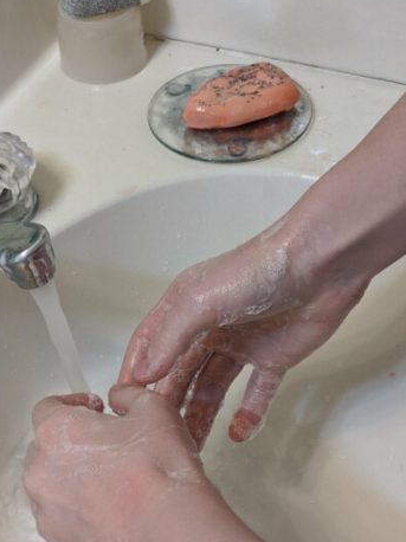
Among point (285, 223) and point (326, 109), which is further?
point (326, 109)

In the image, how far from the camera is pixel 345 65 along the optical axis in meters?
0.61

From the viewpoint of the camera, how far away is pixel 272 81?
0.58 metres

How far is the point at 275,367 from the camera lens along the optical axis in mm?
500

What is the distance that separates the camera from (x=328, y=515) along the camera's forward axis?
50cm

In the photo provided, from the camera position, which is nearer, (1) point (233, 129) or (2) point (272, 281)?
(2) point (272, 281)

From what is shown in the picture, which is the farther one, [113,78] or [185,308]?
[113,78]

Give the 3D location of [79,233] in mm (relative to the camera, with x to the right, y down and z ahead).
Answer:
(-82, -25, 546)

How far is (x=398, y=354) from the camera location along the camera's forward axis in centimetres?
53

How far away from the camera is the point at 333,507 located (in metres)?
0.50

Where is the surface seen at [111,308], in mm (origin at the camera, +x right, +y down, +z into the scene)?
(-67, 28, 603)

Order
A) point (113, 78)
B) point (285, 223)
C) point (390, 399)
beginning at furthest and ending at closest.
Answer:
point (113, 78)
point (390, 399)
point (285, 223)

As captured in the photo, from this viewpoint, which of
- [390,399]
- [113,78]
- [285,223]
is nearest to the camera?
[285,223]

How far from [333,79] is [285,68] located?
1.5 inches

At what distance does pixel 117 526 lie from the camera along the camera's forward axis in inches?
13.3

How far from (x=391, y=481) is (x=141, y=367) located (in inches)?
6.7

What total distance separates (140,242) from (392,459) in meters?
0.22

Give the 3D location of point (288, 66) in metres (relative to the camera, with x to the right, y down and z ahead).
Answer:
(0.06, -0.16, 0.63)

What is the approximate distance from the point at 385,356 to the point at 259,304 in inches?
5.2

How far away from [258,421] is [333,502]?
0.22 ft

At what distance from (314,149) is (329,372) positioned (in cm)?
15

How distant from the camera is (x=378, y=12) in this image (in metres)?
0.58

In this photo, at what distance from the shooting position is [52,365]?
0.58 m
